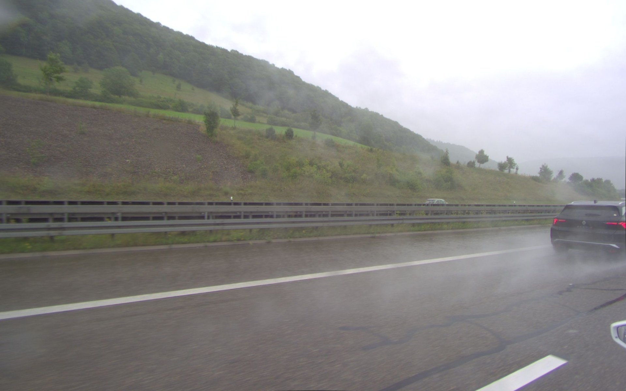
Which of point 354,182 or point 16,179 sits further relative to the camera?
point 354,182

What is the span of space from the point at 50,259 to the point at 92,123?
3842 cm

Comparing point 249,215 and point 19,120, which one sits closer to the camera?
point 249,215

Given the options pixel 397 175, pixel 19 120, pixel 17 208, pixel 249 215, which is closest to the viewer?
pixel 17 208

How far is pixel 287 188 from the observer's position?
37.4 m

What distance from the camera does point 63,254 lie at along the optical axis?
8084 millimetres

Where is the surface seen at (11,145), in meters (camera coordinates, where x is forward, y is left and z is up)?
(29.97, 28.38, 4.67)

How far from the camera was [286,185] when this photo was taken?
3786 cm

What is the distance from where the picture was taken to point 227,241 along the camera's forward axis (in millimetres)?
10115

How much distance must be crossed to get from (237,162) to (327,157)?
53.9ft

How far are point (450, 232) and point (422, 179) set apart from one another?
41.2 meters

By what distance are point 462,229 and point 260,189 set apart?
23482 millimetres

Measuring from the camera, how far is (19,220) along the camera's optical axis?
7683 millimetres

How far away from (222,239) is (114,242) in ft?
9.48

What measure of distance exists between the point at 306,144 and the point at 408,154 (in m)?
25.4

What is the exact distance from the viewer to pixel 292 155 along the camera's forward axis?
46937 mm

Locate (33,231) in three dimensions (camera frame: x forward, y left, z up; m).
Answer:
(7.80, 6.86, -0.80)

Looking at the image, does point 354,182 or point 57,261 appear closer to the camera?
point 57,261

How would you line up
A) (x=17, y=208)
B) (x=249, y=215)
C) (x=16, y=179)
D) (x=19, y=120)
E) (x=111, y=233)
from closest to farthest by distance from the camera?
(x=17, y=208) → (x=111, y=233) → (x=249, y=215) → (x=16, y=179) → (x=19, y=120)

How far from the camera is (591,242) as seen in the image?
23.9 ft

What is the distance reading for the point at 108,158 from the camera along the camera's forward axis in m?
32.7

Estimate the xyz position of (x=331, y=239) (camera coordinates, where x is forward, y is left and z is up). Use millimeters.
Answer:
(12341, -623, -1537)

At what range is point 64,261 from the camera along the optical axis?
26.7 feet
